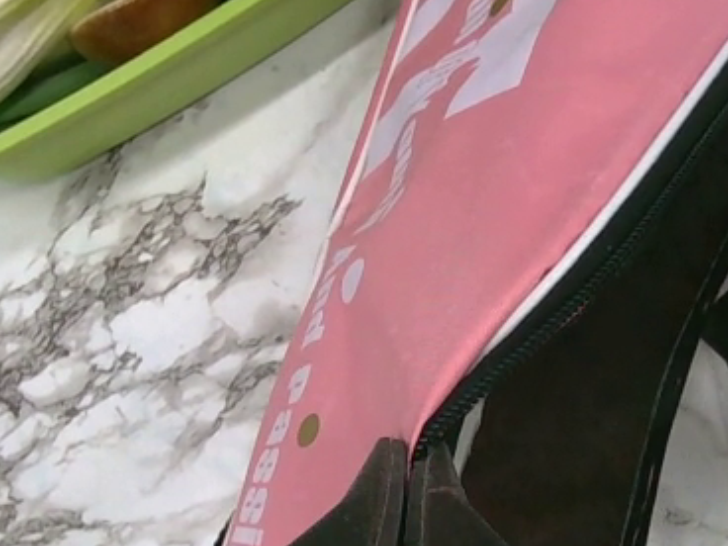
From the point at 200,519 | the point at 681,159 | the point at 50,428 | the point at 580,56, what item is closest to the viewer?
the point at 681,159

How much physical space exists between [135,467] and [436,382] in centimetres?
31.7

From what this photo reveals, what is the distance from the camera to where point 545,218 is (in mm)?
156

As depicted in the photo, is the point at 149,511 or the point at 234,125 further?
the point at 234,125

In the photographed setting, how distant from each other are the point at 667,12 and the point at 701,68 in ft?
0.061

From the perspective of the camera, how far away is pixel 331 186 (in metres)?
0.442

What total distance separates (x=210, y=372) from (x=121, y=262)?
3.26 inches

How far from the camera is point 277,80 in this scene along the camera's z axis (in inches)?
18.26

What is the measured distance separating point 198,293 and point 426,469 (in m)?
0.335

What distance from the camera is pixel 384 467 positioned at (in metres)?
0.122

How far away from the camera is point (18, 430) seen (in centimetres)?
43.7

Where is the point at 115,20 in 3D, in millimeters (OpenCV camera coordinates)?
(-113, -115, 385)

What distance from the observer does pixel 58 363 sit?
443 millimetres

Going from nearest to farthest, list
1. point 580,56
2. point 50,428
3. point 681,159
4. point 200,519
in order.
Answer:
1. point 681,159
2. point 580,56
3. point 200,519
4. point 50,428

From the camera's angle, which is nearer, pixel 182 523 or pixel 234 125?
pixel 182 523

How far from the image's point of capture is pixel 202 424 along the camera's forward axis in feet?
1.380

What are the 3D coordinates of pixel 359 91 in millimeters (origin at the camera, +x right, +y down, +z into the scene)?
(-2, -101, 454)

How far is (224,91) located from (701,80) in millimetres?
351

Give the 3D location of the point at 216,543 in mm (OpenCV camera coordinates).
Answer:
(-76, 140, 398)

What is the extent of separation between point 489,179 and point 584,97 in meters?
0.027

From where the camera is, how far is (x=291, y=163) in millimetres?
450

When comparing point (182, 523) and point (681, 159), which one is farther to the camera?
point (182, 523)

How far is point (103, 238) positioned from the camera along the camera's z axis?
457 mm
